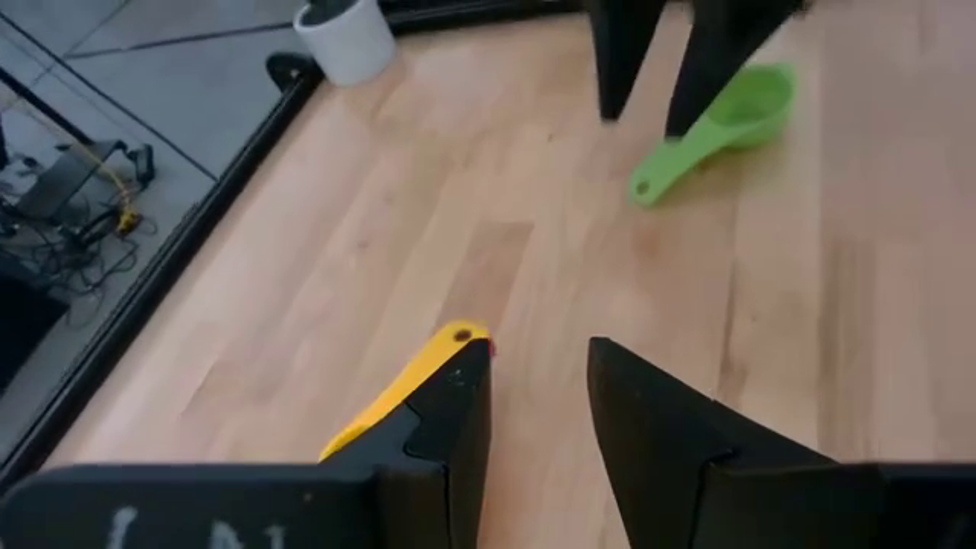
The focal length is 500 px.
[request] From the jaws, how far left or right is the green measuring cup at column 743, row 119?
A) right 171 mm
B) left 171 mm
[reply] A) right 171 mm
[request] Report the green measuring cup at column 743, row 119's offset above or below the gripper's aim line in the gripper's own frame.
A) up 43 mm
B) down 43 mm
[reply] A) up 43 mm
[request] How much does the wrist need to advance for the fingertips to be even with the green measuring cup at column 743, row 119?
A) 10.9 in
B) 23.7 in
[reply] A) 10.9 in
